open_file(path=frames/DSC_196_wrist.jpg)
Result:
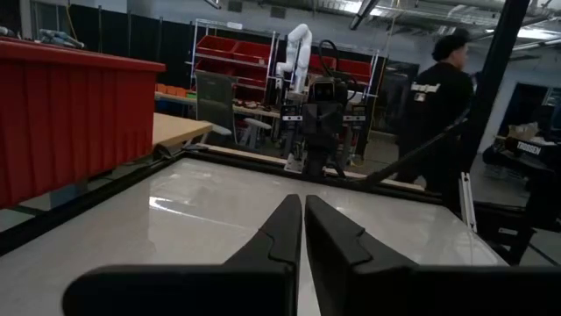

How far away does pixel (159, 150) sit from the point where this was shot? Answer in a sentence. Pixel (159, 150) is at a depth of 735 mm.
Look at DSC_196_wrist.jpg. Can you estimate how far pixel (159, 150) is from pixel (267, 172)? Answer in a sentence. The distance separating pixel (267, 172) and pixel (159, 150) is roughly 287 mm.
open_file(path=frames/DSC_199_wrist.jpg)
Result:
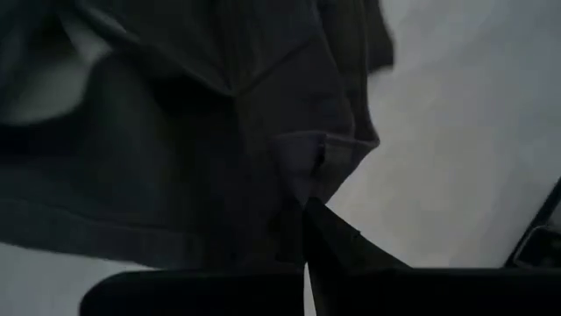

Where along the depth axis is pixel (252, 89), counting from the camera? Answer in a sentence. As far as I can tell, pixel (252, 89) is 163 mm from the camera.
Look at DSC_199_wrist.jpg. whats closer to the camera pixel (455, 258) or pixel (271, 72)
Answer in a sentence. Of pixel (455, 258) and pixel (271, 72), the one in front from the camera's view is pixel (271, 72).
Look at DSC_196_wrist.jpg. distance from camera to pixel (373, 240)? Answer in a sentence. Pixel (373, 240) appears at a camera distance of 70 mm.
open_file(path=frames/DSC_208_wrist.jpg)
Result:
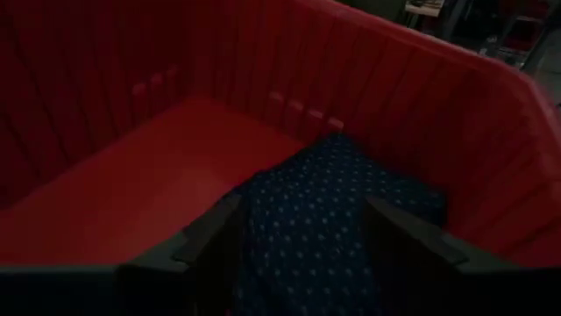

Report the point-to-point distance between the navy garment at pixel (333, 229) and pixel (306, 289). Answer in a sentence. Taking depth into account, the navy garment at pixel (333, 229) and pixel (306, 289) are 58 mm apart.
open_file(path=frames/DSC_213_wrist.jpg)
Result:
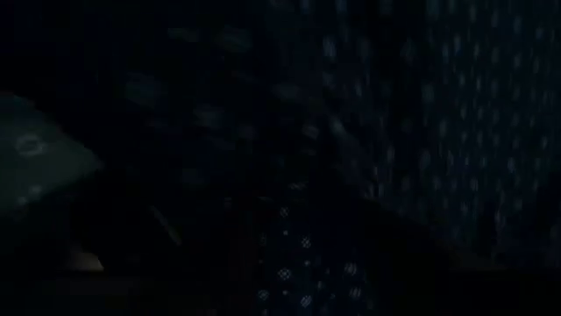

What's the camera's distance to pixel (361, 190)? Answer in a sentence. From where the picture was taken, pixel (361, 190) is about 137 mm away.
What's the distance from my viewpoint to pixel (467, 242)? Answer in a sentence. The z-distance from the camera to pixel (467, 242) is 200 mm.
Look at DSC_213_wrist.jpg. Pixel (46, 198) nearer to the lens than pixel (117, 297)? Nope
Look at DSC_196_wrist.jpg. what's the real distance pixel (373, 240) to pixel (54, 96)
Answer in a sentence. A string stretched from pixel (373, 240) to pixel (54, 96) would measure 479 mm.
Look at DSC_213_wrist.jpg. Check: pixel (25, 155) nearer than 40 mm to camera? Nope
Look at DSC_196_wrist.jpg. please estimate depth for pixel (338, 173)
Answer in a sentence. From where the picture was taken, pixel (338, 173) is about 781 mm away.
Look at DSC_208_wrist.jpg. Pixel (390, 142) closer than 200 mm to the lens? Nope
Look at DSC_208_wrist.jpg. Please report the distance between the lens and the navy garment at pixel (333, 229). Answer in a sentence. From where the picture was taken, the navy garment at pixel (333, 229) is about 260 mm away.
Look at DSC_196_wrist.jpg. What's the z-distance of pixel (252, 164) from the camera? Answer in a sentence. From the lens, pixel (252, 164) is about 787 mm away.
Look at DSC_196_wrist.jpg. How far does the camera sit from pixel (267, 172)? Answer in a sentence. From the lens, pixel (267, 172) is about 772 mm away.
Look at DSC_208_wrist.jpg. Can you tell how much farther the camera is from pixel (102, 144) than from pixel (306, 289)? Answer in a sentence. The extra depth of pixel (102, 144) over pixel (306, 289) is 91 mm.
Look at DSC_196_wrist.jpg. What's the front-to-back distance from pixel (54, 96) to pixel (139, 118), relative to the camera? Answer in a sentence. Measured from the camera, pixel (139, 118) sits behind pixel (54, 96) by 197 mm.
